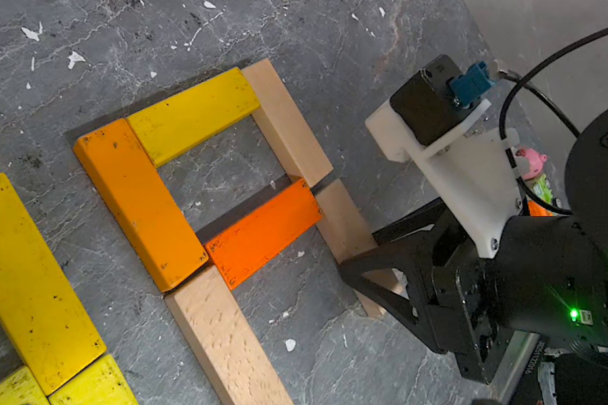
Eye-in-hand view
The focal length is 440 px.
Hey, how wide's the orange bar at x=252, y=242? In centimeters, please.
2.8 cm
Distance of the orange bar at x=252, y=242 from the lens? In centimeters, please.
26.2 cm
